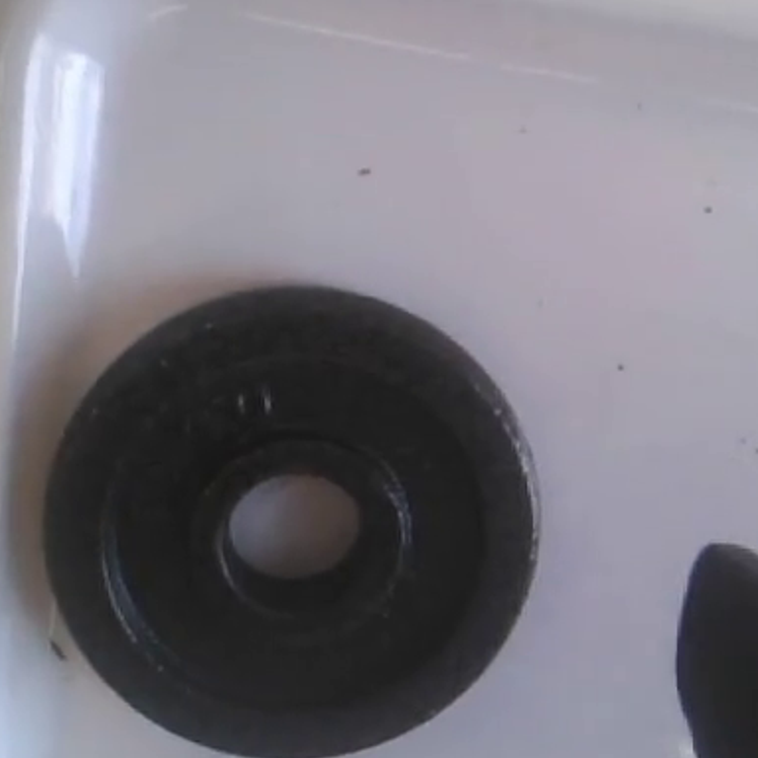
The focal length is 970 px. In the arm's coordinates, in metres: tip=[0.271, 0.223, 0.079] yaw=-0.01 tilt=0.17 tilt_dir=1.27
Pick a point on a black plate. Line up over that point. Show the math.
Black plate: at (295, 526)
Going straight down, the gripper lands at: (285, 490)
Error right in the image: about 0.002 m
Error up in the image: about -0.007 m
Image right, in the arm's axes = (cos(yaw), sin(yaw)) = (cos(-0.01), sin(-0.01)) = (1.000, -0.010)
Image up, in the arm's axes = (-sin(yaw), cos(yaw)) = (0.010, 1.000)
Move = error right * image right + error up * image up = 0.002 * (1.000, -0.010) + (-0.007) * (0.010, 1.000) = (0.002, -0.007) m
New position = tip + move = (0.271, 0.223) + (0.002, -0.007) = (0.273, 0.216) m
Length of the move = sqrt(0.002^2 + (-0.007)^2) = 0.007 m
Lined up to begin with (within 0.02 m)? 0.007 < 0.02, so yes
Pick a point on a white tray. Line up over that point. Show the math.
White tray: at (672, 218)
Going straight down, the gripper lands at: (285, 490)
Error right in the image: about 0.071 m
Error up in the image: about 0.053 m
Image right, in the arm's axes = (cos(yaw), sin(yaw)) = (cos(-0.01), sin(-0.01)) = (1.000, -0.010)
Image up, in the arm's axes = (-sin(yaw), cos(yaw)) = (0.010, 1.000)
Move = error right * image right + error up * image up = 0.071 * (1.000, -0.010) + 0.053 * (0.010, 1.000) = (0.072, 0.052) m
New position = tip + move = (0.271, 0.223) + (0.072, 0.052) = (0.343, 0.275) m
Length of the move = sqrt(0.072^2 + 0.052^2) = 0.089 m
Lined up to begin with (within 0.02 m)? 0.089 >= 0.02, so no
